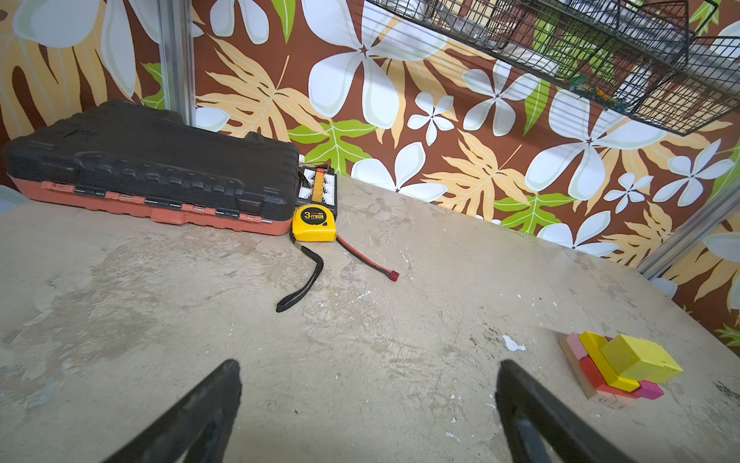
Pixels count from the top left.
Prompt: The magenta brick located at (648, 391) left of the gripper? Reply YES or NO.
Response: NO

Prompt: Along the gripper's forward direction, how far do the fingertips have left to the magenta brick located at (648, 391)? Give it in inches.
Response: approx. 4.4 inches

Prompt: In the wrist image, what vertical offset does the magenta brick located at (648, 391) have from the end effector's pointing axis? Give it in inches.
Response: down 7.4 inches

Prompt: Teleop here — fingers closer to the tape measure located at (314, 227) or the tool case located at (119, 159)?
Response: the tape measure

